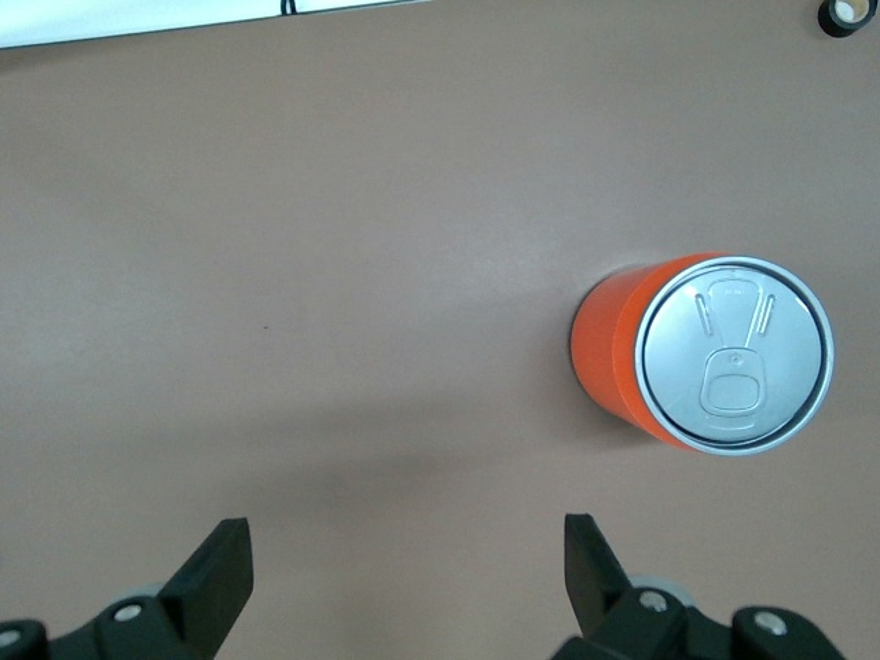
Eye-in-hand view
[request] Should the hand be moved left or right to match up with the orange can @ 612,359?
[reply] Right
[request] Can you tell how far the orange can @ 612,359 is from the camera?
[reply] Around 482 mm
